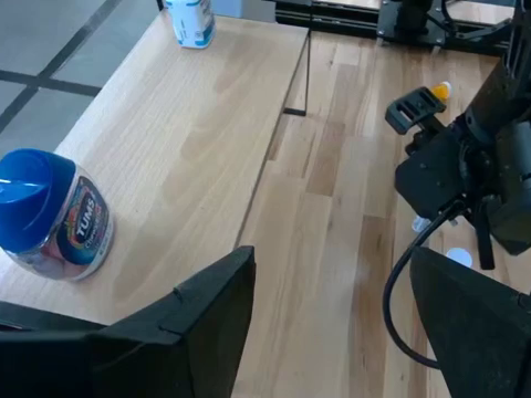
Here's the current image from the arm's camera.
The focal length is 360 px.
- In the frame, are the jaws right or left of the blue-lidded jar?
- Right.
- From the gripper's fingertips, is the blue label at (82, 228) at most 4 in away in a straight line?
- No.
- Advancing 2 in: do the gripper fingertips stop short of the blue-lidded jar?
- Yes.
